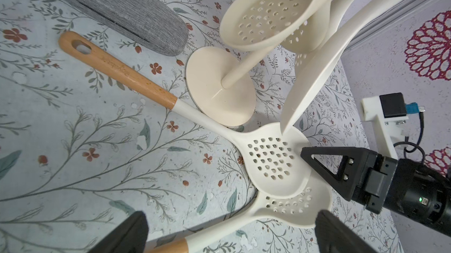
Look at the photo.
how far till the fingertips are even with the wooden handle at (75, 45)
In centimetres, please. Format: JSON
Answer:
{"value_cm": 12.4}
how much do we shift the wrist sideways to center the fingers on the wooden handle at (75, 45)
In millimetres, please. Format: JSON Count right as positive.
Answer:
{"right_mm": -156}
